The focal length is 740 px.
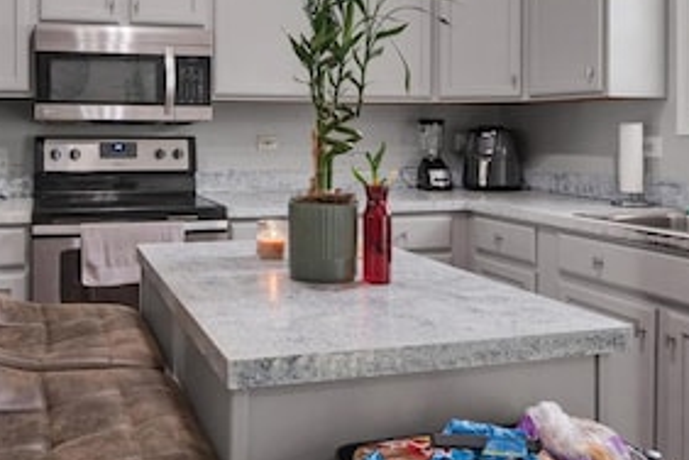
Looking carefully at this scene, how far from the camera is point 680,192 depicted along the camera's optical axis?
3.32 m

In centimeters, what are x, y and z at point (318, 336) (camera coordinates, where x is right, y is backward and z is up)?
(-5, -117, -16)

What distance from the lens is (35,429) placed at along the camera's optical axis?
4.20ft

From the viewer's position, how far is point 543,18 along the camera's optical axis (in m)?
3.53

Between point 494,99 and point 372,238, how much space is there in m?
2.40

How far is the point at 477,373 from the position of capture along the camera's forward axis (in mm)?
1257

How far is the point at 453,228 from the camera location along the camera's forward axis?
3538 millimetres

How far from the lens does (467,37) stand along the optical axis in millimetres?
3714

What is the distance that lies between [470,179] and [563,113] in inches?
22.4

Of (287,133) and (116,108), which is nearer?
(116,108)

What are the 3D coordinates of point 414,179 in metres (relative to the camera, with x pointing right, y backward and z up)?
(0.36, -4.20, 0.29)

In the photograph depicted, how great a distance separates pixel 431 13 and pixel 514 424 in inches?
110

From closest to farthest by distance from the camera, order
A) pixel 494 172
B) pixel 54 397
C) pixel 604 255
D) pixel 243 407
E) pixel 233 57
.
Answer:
pixel 243 407
pixel 54 397
pixel 604 255
pixel 233 57
pixel 494 172

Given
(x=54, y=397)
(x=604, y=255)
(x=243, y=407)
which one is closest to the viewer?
(x=243, y=407)

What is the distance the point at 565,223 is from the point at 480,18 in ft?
4.07

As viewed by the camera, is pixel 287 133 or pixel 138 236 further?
pixel 287 133

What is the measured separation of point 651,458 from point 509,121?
336 centimetres

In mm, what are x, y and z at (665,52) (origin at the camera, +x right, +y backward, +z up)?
(1335, -3346, 770)

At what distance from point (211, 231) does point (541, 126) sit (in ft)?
6.58

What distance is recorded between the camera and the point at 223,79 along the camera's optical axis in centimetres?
337

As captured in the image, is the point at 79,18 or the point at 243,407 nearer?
the point at 243,407

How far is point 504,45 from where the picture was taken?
3.69 m

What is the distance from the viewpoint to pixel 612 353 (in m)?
1.32
